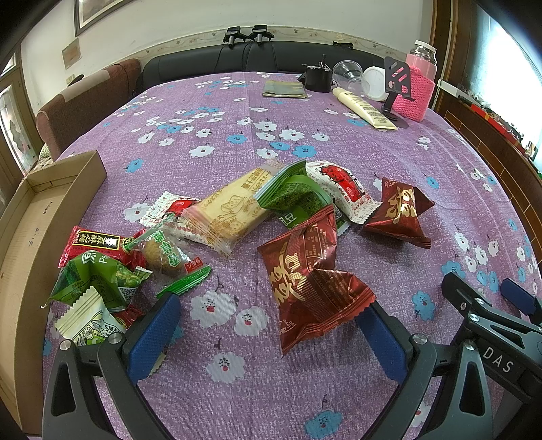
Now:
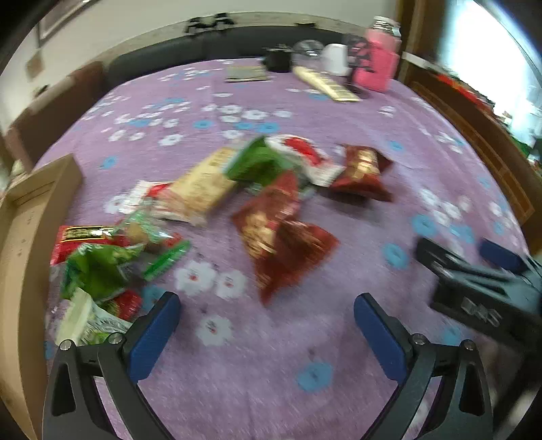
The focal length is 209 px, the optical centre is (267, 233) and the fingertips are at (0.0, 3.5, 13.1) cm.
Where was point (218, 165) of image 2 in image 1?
[250, 188]
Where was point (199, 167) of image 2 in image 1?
[229, 187]
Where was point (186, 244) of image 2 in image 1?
[207, 270]
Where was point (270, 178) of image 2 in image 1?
[305, 209]
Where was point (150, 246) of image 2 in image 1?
[167, 269]
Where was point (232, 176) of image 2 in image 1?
[264, 203]
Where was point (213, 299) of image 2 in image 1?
[228, 335]
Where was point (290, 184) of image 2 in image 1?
[329, 224]
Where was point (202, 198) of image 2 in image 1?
[229, 224]
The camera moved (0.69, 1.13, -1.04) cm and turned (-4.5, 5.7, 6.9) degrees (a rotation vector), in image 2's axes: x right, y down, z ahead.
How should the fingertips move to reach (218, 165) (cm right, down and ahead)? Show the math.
Match in image 1: (250, 188)
Lens distortion: small
With the camera's turn undone = (250, 188) rotated by (4.5, -5.7, -6.9) degrees = (222, 173)
Disparity in y = 173 - 165 = 8 px, too small to triangulate
Estimated depth ≈ 15.0 cm
Right of the camera ≈ -3.8 cm
Down from the camera ≈ -5.1 cm
Offset = (right, down, depth) - fingertips = (-3.8, -5.1, 15.0) - (0.0, 3.5, 13.1) = (-3.8, -8.6, 1.9) cm
Would the fingertips close on that exact spot? no
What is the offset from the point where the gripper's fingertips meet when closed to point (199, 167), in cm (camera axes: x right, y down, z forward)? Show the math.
Match in image 1: (229, 187)
Lens distortion: small
With the camera's turn undone = (229, 187) rotated by (4.5, -5.7, -6.9) degrees = (200, 175)
Disparity in y = 175 - 167 = 8 px, too small to triangulate
Estimated depth ≈ 14.6 cm
Right of the camera ≈ -5.2 cm
Down from the camera ≈ -5.0 cm
Offset = (right, down, depth) - fingertips = (-5.2, -5.0, 14.6) - (0.0, 3.5, 13.1) = (-5.2, -8.5, 1.5) cm
Would the fingertips close on that exact spot? no
